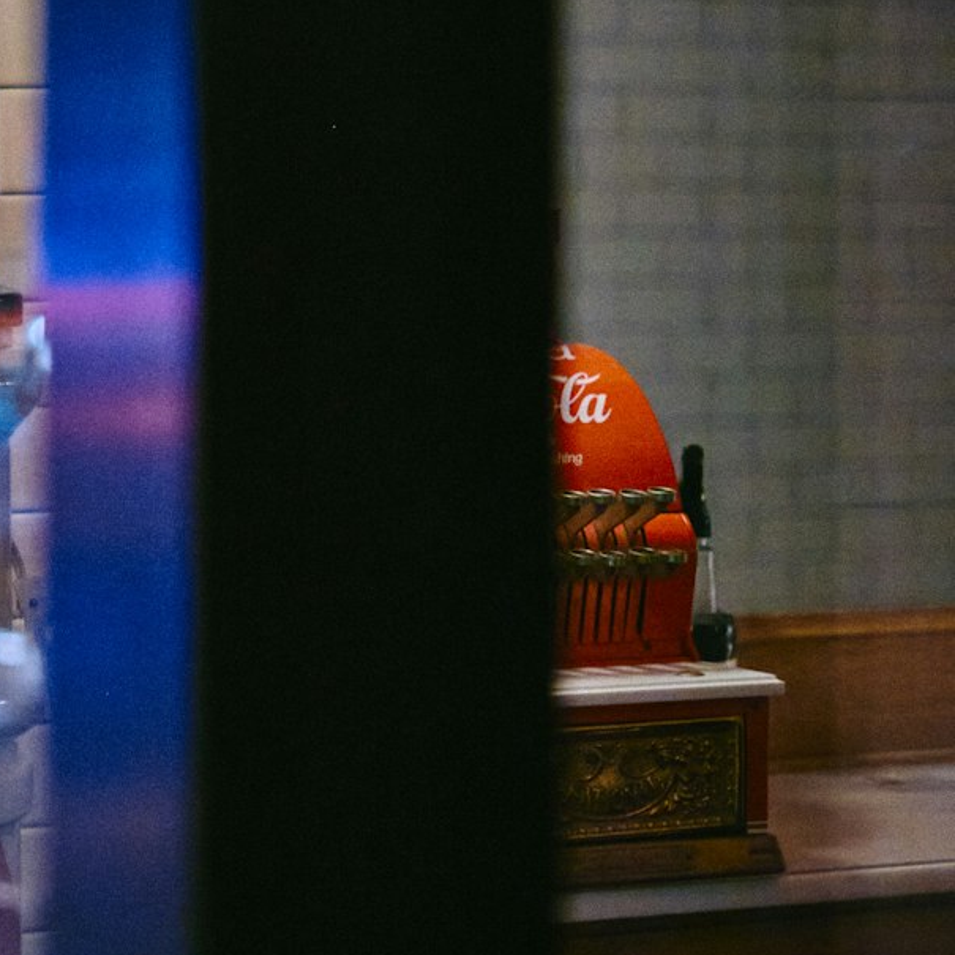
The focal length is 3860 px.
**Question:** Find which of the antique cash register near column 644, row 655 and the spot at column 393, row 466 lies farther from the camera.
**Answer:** antique cash register near column 644, row 655

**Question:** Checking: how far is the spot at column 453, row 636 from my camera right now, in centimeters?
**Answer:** 263.6

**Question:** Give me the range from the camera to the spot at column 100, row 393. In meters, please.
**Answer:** 2.690

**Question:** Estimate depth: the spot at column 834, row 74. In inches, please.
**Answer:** 119.3

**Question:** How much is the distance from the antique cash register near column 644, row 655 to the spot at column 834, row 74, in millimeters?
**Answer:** 949

